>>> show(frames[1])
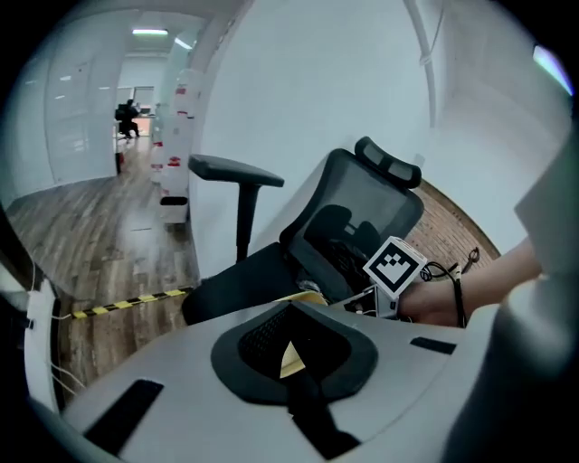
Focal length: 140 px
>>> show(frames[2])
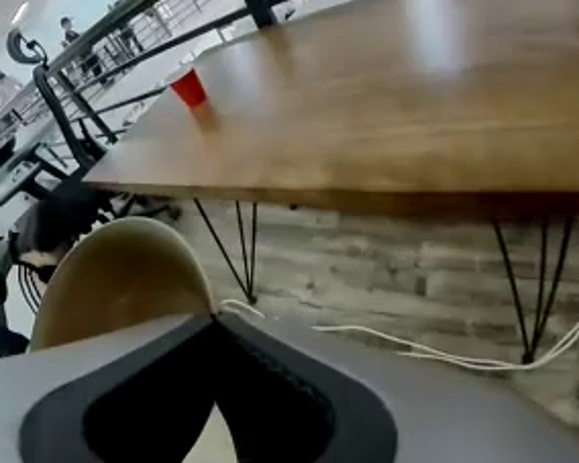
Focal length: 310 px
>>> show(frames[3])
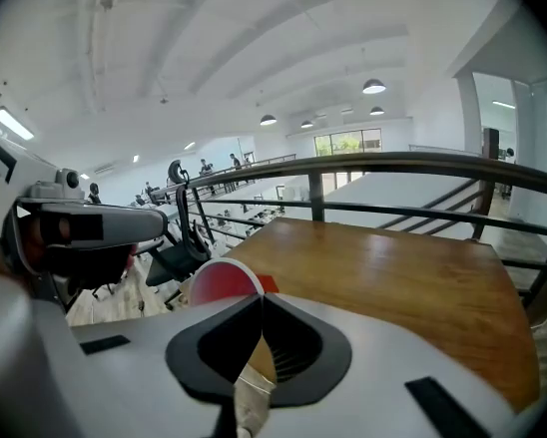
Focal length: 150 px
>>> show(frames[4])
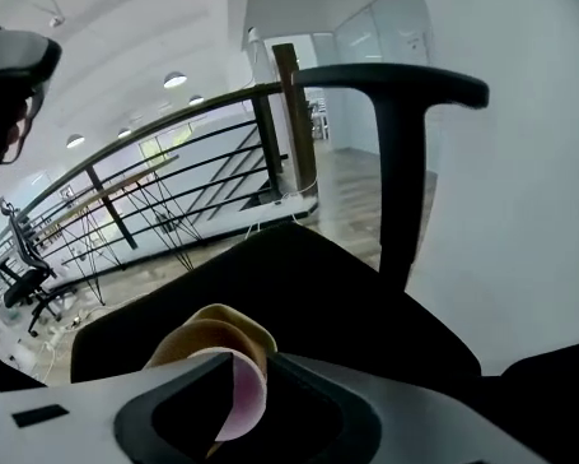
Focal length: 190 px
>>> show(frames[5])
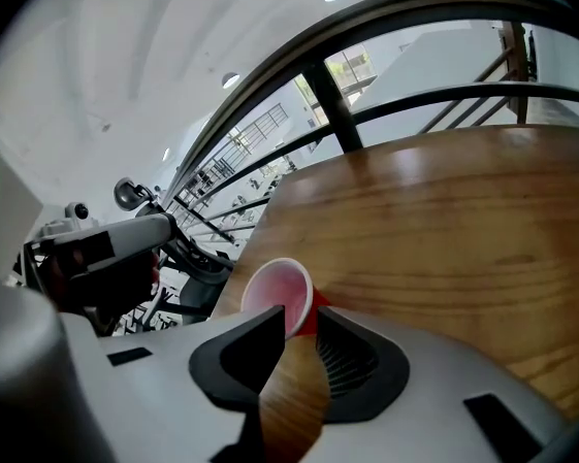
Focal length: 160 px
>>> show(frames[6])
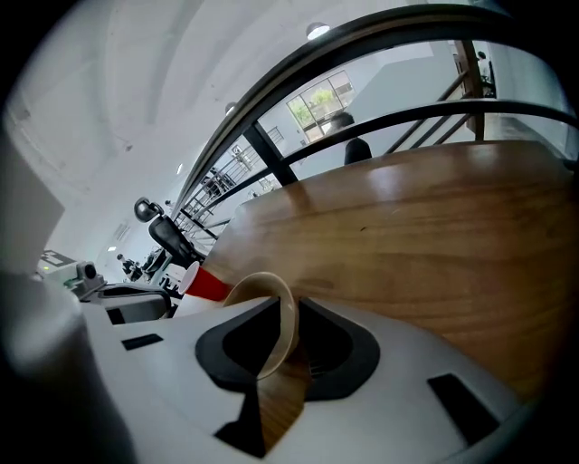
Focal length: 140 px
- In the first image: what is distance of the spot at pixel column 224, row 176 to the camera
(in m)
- around 0.180 metres
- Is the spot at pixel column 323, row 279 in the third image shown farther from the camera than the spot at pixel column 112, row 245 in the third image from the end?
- no
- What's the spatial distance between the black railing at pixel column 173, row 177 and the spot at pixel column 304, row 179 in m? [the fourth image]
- around 1.076 metres
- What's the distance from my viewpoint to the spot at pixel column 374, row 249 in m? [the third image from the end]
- around 1.227 metres
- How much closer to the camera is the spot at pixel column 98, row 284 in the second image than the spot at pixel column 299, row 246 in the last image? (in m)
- 0.080 metres
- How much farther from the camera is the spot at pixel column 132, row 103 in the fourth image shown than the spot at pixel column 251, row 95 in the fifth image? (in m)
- 4.131 metres
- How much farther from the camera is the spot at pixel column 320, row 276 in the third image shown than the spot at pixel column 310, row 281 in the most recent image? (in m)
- 0.235 metres
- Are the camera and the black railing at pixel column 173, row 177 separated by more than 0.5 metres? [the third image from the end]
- yes
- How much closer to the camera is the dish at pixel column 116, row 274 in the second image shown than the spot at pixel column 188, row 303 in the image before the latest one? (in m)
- 0.786 metres
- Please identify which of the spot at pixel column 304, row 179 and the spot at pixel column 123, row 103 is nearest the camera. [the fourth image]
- the spot at pixel column 304, row 179
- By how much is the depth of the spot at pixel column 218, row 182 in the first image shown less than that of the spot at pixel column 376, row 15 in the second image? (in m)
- 0.096 metres
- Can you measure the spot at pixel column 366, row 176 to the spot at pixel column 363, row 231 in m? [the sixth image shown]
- around 0.132 metres
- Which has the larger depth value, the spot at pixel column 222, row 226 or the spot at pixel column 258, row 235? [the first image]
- the spot at pixel column 258, row 235
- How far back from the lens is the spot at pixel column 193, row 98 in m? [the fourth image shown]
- around 5.435 metres
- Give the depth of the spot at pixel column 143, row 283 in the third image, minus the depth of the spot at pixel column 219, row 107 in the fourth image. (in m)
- 0.290 metres
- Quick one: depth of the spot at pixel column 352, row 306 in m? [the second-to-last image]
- around 0.164 metres
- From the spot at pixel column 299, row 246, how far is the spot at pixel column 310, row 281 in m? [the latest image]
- around 0.069 metres
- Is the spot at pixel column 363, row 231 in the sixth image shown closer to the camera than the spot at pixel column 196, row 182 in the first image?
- yes
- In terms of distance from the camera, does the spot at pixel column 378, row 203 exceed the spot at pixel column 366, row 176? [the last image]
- no
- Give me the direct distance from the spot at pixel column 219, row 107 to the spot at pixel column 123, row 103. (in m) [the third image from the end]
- around 6.578 metres
